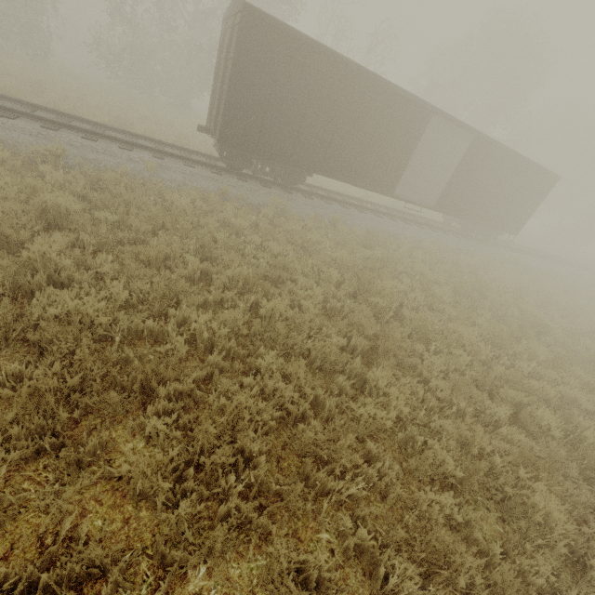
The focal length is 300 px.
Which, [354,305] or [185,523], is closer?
[185,523]

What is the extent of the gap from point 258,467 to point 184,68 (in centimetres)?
2714

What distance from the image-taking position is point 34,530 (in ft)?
8.16

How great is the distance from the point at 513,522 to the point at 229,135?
11581 mm

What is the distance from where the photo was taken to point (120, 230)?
6.79m

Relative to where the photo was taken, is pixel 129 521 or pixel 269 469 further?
pixel 269 469

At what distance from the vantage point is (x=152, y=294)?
4.53m

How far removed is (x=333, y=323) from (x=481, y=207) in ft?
47.5

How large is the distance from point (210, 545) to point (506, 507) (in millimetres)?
3998

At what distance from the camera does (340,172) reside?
12.1 meters

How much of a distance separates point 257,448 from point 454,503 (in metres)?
2.48

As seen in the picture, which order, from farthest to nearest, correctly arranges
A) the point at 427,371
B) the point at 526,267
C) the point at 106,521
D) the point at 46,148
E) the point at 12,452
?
the point at 526,267 > the point at 46,148 > the point at 427,371 > the point at 12,452 > the point at 106,521

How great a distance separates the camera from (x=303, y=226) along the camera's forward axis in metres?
11.3

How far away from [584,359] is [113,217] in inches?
535

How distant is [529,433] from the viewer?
5465 mm

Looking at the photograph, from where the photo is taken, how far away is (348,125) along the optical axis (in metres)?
11.1

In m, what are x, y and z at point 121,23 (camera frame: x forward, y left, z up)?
(18.81, 11.14, 17.31)

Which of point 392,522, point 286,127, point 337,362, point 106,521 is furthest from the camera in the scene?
point 286,127

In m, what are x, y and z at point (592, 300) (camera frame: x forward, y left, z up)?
(16.91, -16.77, -0.18)

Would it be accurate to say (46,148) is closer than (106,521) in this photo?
No

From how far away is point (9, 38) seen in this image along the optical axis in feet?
61.6
